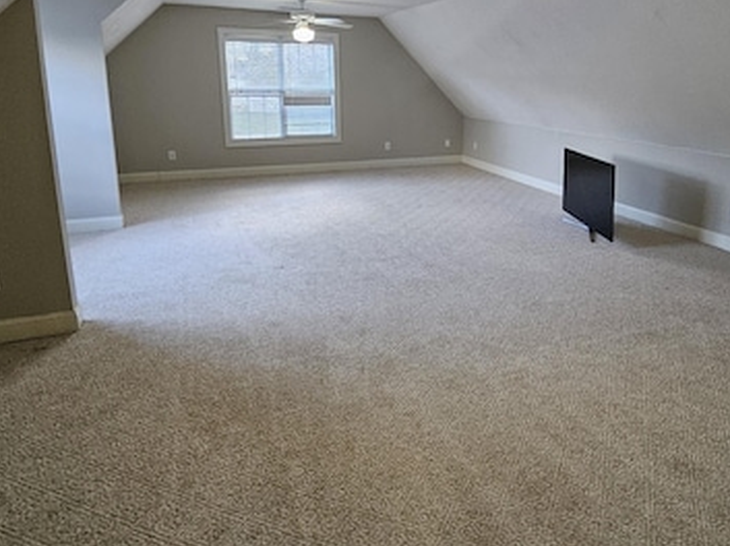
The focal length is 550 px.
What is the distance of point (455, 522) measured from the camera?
1824 mm

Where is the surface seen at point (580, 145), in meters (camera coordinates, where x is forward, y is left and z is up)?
(5.61, -2.39, 1.41)

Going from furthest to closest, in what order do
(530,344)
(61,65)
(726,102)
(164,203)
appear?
(164,203) → (61,65) → (726,102) → (530,344)

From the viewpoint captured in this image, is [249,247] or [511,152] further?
[511,152]

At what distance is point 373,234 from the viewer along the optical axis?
16.1 feet

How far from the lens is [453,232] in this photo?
4852 millimetres

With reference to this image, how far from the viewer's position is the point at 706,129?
3.82 metres

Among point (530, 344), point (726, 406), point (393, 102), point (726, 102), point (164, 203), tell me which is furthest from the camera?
point (393, 102)

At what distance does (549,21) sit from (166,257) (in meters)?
3.60

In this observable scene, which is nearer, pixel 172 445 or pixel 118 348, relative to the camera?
pixel 172 445

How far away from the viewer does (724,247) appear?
13.3 ft

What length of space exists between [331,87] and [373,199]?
2308mm

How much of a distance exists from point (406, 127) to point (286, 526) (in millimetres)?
6782

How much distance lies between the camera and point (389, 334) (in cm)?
308

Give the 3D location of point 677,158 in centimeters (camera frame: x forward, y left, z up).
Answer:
(439, -278, 101)

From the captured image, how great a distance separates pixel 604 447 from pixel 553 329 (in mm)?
1000

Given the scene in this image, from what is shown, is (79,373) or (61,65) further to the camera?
(61,65)

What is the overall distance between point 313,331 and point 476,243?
1915 mm

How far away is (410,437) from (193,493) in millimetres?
762

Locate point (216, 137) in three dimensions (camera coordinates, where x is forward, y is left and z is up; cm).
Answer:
(736, 188, 182)

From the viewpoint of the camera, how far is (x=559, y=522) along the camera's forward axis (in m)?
1.78

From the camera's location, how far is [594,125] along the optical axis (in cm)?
516

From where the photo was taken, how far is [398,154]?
8.06 meters
